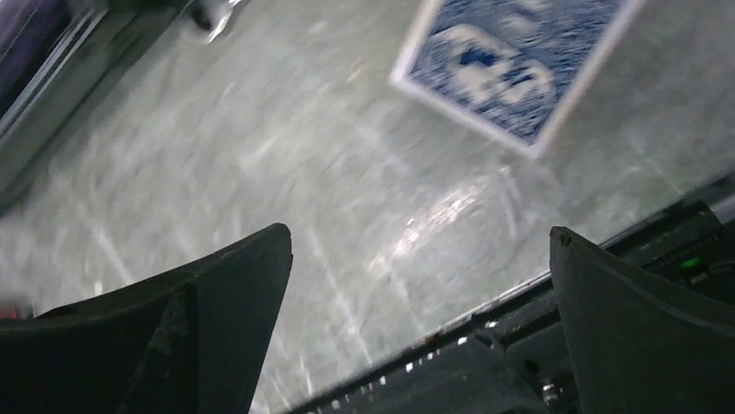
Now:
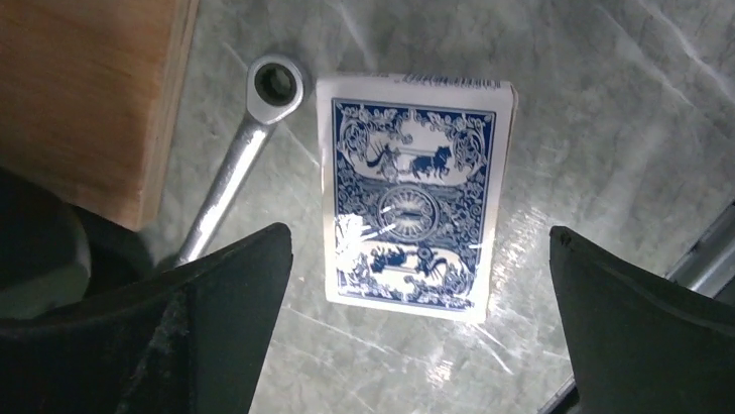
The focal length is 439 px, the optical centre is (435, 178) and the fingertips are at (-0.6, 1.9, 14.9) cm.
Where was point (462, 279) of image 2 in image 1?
[541, 104]
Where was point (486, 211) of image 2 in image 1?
[601, 40]
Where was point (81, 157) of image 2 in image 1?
out of view
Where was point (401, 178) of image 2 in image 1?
out of view
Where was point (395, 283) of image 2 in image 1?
[472, 85]
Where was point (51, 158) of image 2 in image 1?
out of view
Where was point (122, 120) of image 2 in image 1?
out of view
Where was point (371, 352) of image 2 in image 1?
[388, 168]
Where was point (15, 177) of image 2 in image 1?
out of view
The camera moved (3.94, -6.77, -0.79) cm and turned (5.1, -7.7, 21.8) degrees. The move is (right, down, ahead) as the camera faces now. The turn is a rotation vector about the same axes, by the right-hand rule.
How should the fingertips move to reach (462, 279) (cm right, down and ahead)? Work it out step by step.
In image 1: (541, 104)
Lens distortion: small
With the camera's turn undone = (541, 104) rotated by (-5.1, 7.7, -21.8) degrees = (573, 95)
Parallax in y = 95 - 279 = -184 px
Pixels from centre = 95 - 178 = -83 px
Depth = (focal length * move down - pixels from centre * move ahead) / parallax = (439 * (-6.77) - (-83) * (-0.79)) / (-184) = (-2972.03 - 65.57) / (-184) = -3037.6 / (-184) = 16.5 cm
Right of the camera = (x - centre x) * depth / focal length = (462 - 435) * 16.5 / 439 = 1.0 cm
Down from the camera = (y - centre y) * depth / focal length = (279 - 178) * 16.5 / 439 = 3.8 cm
Offset = (right, down, depth) - fingertips = (1.0, 3.8, 16.5) - (-0.6, 1.9, 14.9) = (1.6, 1.9, 1.6) cm
Between the fingers? no
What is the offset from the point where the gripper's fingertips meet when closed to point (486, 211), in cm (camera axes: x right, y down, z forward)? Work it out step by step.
In image 1: (601, 40)
Lens distortion: small
With the camera's turn undone = (601, 40) rotated by (-5.1, 7.7, -21.8) degrees = (606, 11)
Parallax in y = 11 - 211 = -200 px
Pixels from centre = 11 - 178 = -167 px
Depth = (focal length * move down - pixels from centre * move ahead) / parallax = (439 * (-6.77) - (-167) * (-0.79)) / (-200) = (-2972.03 - 131.93) / (-200) = -3103.96 / (-200) = 15.5 cm
Right of the camera = (x - centre x) * depth / focal length = (486 - 435) * 15.5 / 439 = 1.8 cm
Down from the camera = (y - centre y) * depth / focal length = (211 - 178) * 15.5 / 439 = 1.2 cm
Offset = (right, down, depth) - fingertips = (1.8, 1.2, 15.5) - (-0.6, 1.9, 14.9) = (2.4, -0.7, 0.6) cm
Between the fingers? maybe
